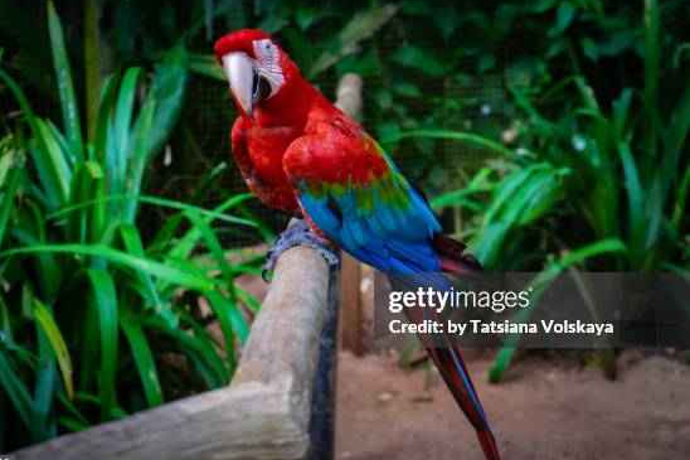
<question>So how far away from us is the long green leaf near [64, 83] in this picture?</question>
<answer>Approx. 1.98 m.</answer>
